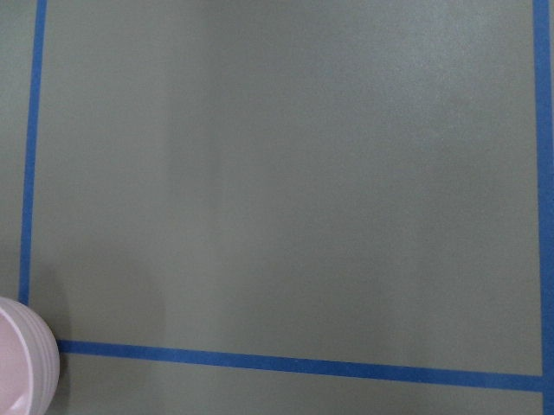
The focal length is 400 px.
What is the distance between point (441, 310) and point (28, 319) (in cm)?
29.3

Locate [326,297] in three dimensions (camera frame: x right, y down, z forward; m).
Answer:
(0.035, 0.066, 0.286)

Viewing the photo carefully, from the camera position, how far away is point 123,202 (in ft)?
1.07

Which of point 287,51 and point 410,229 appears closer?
point 410,229

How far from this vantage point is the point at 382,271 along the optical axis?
28.0cm

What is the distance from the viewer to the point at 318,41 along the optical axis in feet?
0.99

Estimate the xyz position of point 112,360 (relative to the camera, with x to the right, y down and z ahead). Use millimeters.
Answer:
(-130, 122, 316)

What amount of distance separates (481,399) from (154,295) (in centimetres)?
24.3

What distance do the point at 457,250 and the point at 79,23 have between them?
0.36 metres

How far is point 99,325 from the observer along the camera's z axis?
0.32 metres

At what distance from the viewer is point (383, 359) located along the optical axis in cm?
27.5

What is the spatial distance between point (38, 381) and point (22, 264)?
11.0 centimetres

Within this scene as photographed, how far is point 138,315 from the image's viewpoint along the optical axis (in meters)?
0.31

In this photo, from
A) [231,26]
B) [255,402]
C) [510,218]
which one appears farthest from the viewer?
[231,26]

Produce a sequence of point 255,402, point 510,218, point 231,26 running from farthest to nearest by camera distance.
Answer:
point 231,26, point 255,402, point 510,218

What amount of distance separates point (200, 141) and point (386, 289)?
17.9cm

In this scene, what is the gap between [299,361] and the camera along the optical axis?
286 millimetres

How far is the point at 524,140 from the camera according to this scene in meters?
0.27

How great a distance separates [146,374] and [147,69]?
24.5 cm

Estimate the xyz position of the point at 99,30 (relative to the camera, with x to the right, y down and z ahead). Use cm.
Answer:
(-15.3, -15.1, 34.3)

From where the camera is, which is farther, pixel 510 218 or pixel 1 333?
pixel 1 333

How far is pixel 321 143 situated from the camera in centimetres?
29.6
